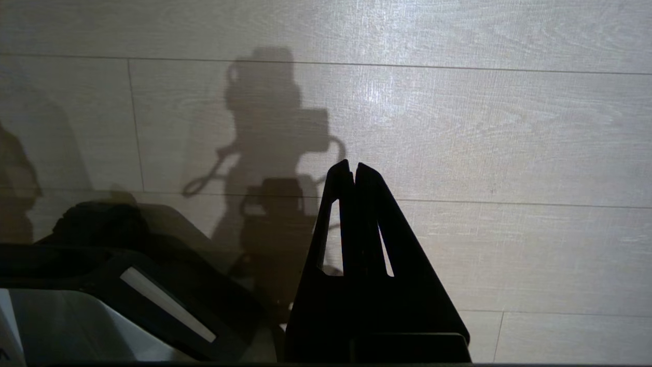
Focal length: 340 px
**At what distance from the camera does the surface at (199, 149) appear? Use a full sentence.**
The range from the camera to the surface at (199, 149) is 0.505 m.

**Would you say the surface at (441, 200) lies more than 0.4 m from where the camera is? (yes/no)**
Yes.

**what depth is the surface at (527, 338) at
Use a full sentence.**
In camera coordinates, the surface at (527, 338) has a depth of 0.587 m.

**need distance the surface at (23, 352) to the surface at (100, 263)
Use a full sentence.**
The straight-line distance between the surface at (23, 352) and the surface at (100, 263) is 0.099 m.

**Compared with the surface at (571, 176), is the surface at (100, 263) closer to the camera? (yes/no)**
Yes.

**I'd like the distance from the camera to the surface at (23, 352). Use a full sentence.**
The distance between the camera and the surface at (23, 352) comes out to 0.307 m.

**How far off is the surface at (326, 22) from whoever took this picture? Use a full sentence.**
The surface at (326, 22) has a depth from the camera of 0.455 m.

